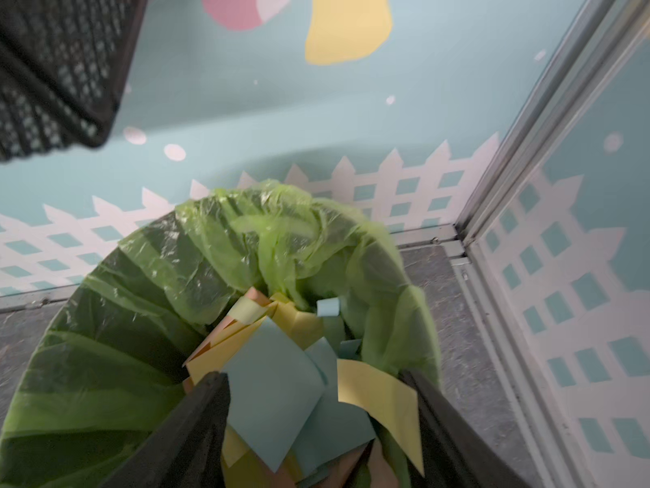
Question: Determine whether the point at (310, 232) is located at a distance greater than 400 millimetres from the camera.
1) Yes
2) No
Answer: 2)

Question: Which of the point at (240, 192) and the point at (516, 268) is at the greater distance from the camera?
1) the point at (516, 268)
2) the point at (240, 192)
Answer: 1)

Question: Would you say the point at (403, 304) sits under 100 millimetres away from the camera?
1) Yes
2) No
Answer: 2)

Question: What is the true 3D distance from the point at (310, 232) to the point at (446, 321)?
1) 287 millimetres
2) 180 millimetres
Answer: 1)

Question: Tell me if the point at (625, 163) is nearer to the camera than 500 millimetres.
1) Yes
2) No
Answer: 1)

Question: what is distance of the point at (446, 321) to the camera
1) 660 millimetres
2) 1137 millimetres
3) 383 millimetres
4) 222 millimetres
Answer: 3)

